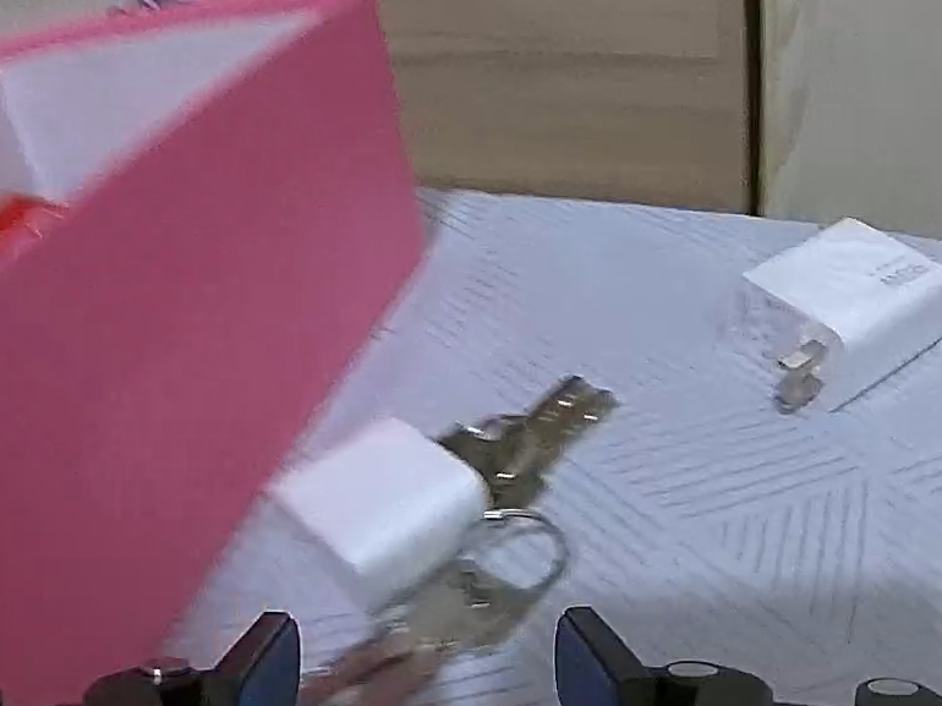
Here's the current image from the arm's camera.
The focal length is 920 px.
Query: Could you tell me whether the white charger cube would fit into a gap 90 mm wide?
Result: yes
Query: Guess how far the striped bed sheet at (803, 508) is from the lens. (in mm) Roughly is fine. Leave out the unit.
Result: 227
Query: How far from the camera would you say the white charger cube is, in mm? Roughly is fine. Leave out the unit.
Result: 224
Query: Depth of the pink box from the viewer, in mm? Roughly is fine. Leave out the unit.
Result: 180
